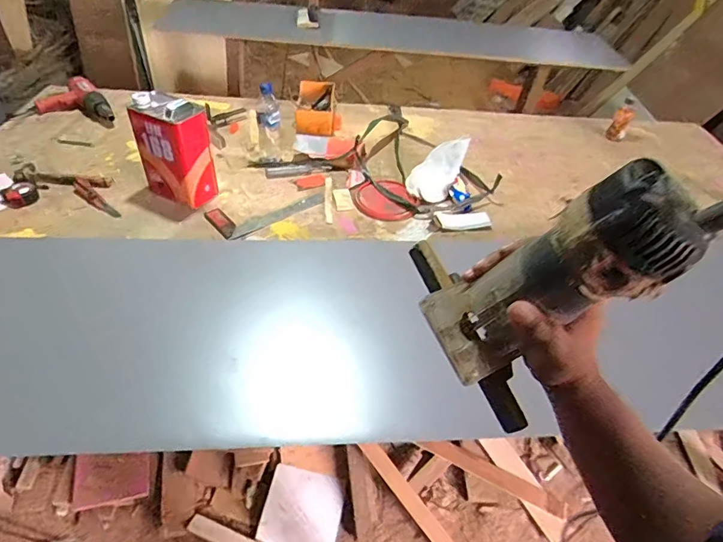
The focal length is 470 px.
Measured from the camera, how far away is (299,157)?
147.5 centimetres

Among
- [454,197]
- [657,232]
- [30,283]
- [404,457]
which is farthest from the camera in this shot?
[404,457]

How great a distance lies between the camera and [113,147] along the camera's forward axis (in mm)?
1460

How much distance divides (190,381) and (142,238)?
398 mm

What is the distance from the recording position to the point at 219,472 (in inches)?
58.53

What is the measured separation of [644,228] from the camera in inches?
10.95

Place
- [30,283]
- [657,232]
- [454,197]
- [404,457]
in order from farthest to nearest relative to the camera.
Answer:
[404,457] > [454,197] > [30,283] > [657,232]

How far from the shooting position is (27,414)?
111.9 cm

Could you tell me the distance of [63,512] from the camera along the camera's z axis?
137.5cm

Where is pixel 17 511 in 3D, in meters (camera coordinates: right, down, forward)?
(-1.050, 0.735, 1.421)

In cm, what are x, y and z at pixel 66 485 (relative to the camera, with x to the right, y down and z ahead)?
(-88.4, 64.3, 139.6)

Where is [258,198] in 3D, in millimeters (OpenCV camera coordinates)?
(-290, -206, 1314)

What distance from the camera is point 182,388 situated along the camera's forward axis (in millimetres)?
1253

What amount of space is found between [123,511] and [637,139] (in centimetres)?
217.2

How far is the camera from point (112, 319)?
47.12 inches

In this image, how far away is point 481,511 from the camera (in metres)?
1.517

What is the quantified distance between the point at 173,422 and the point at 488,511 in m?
1.032

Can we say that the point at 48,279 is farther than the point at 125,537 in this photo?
No

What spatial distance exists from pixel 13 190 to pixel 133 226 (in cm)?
34.5

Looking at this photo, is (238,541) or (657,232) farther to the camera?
(238,541)

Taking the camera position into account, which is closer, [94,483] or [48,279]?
[48,279]

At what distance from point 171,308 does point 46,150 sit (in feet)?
2.282

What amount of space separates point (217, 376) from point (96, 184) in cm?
62.4
